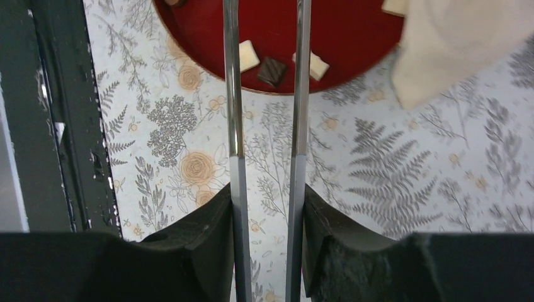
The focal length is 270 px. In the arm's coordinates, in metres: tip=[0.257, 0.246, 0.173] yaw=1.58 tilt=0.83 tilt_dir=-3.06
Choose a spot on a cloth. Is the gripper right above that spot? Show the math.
Cloth: at (460, 33)
Spot straight below the gripper: (280, 162)
Error right in the image ≈ 0.169 m
Error up in the image ≈ 0.125 m
Image right, in the arm's axes = (cos(yaw), sin(yaw)) = (cos(1.58), sin(1.58)) = (-0.009, 1.000)
Image up, in the arm's axes = (-sin(yaw), cos(yaw)) = (-1.000, -0.009)
Move = error right × image right + error up × image up = 0.169 × (-0.009, 1.000) + 0.125 × (-1.000, -0.009) = (-0.127, 0.168) m
Goal = tip + move = (0.257, 0.246) + (-0.127, 0.168) = (0.130, 0.414) m
Distance to move = √((-0.127)² + 0.168²) = 0.211 m
Lined up (within 0.02 m)? 0.211 ≥ 0.02, so no
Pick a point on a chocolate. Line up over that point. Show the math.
Chocolate: at (273, 68)
Spot straight below the gripper: (280, 162)
Error right in the image ≈ -0.007 m
Error up in the image ≈ 0.101 m
Image right, in the arm's axes = (cos(yaw), sin(yaw)) = (cos(1.58), sin(1.58)) = (-0.009, 1.000)
Image up, in the arm's axes = (-sin(yaw), cos(yaw)) = (-1.000, -0.009)
Move = error right × image right + error up × image up = -0.007 × (-0.009, 1.000) + 0.101 × (-1.000, -0.009) = (-0.101, -0.008) m
Goal = tip + move = (0.257, 0.246) + (-0.101, -0.008) = (0.156, 0.238) m
Distance to move = √((-0.101)² + (-0.008)²) = 0.101 m
Lined up already (within 0.02 m)? 0.101 ≥ 0.02, so no
